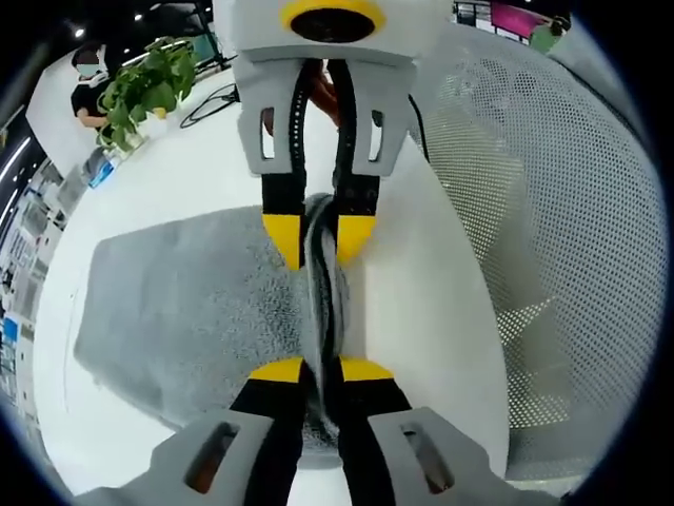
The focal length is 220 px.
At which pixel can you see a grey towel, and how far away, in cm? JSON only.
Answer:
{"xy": [190, 300], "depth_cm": 13.9}

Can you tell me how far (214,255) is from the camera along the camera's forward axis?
0.509 ft

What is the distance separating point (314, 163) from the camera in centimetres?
22.0

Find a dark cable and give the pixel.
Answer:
(211, 105)

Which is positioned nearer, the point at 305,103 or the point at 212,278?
the point at 305,103

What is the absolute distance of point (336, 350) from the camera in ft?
0.376

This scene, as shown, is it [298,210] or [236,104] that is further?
[236,104]

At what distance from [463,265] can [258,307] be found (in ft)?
0.476

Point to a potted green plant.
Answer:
(147, 90)

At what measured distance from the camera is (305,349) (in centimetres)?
11.4

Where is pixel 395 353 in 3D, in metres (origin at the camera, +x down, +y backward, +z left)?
(0.058, -0.121, -0.039)

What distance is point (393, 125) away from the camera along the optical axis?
0.304ft

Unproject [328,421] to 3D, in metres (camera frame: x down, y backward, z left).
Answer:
(0.077, -0.084, 0.001)

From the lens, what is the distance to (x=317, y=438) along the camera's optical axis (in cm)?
8.8

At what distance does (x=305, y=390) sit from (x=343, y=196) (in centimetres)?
9.7

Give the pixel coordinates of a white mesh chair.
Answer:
(558, 211)

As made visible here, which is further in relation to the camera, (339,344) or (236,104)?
(236,104)

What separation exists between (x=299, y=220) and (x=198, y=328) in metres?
0.101

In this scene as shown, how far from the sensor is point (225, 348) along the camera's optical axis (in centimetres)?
12.1

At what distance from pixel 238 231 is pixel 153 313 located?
4.06 inches

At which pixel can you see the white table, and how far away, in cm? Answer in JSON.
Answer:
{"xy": [432, 285], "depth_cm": 13.9}

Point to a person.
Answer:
(90,79)

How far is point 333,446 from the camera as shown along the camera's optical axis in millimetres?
85
